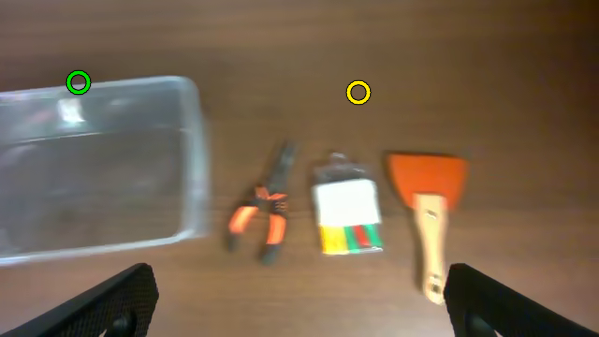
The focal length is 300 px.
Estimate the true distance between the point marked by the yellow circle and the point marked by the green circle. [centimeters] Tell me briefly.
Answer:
I get 42.2 centimetres.
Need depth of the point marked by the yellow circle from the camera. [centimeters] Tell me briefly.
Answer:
44.6 centimetres, roughly.
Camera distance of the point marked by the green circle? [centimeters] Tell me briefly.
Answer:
About 45.4 centimetres.
